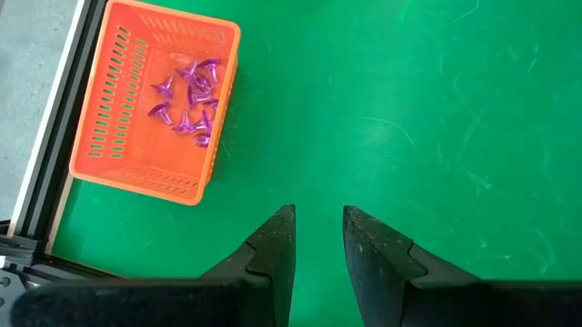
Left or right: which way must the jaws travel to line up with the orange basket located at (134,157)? Left
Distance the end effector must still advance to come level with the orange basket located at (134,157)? 0.180 m
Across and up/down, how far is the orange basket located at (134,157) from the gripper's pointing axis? Left by 0.169 m / down by 0.035 m
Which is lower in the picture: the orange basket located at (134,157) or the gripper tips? The gripper tips
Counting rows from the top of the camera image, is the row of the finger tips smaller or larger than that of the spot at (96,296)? Smaller
